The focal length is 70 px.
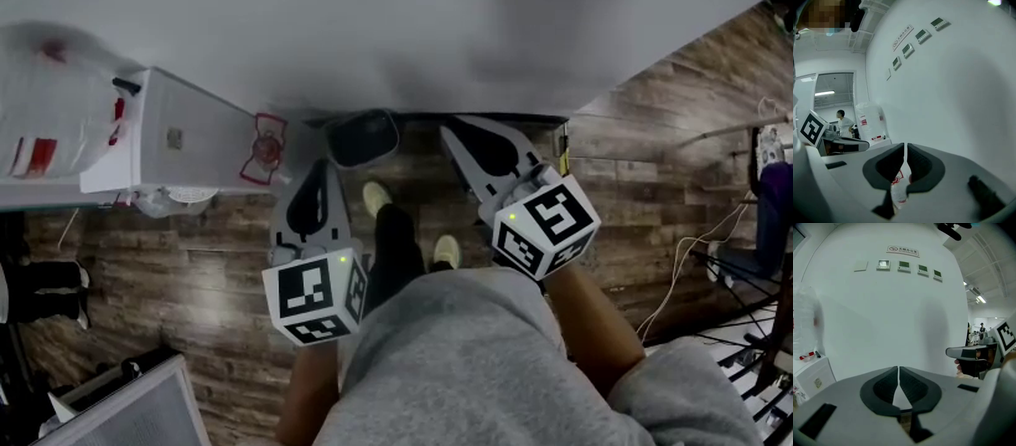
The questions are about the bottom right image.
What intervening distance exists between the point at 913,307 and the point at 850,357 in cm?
50.7

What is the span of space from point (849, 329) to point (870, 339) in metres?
0.14

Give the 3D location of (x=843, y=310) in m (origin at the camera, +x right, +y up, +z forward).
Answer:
(-0.354, 0.146, 0.285)

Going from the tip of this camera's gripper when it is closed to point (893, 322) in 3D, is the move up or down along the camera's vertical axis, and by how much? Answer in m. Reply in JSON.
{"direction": "up", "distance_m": 0.119}

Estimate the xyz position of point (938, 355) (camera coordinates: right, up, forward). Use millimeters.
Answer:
(267, -160, 476)

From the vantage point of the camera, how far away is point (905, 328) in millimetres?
385

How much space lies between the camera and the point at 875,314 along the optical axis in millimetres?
335

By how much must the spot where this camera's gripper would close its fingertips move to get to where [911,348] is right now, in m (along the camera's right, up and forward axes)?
(0.052, -0.034, 0.303)

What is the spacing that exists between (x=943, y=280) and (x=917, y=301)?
1.079 feet

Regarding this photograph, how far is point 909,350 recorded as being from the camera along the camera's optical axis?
411 mm

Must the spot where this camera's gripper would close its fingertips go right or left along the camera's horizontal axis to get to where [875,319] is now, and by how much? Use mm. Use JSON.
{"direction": "left", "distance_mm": 155}

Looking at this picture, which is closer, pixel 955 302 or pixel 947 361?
pixel 955 302

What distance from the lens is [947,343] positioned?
48.2cm

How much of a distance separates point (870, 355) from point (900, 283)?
1.571 ft

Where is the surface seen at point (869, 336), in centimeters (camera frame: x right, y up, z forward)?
(-20.0, -1.4, 34.5)

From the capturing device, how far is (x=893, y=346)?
38.5cm

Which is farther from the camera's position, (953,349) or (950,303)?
(950,303)

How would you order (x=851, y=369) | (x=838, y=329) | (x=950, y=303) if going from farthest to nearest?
(x=950, y=303) → (x=851, y=369) → (x=838, y=329)

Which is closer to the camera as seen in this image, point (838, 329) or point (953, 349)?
point (953, 349)

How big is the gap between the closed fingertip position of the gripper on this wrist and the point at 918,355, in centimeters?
34.7

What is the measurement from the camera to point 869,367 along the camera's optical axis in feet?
1.21

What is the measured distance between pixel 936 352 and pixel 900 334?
0.992ft

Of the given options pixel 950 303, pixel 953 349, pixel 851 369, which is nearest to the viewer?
pixel 953 349

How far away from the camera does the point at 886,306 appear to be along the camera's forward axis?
13.54 inches

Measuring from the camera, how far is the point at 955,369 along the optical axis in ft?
1.89

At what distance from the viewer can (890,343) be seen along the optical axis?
379mm

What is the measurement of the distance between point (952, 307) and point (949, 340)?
258 millimetres
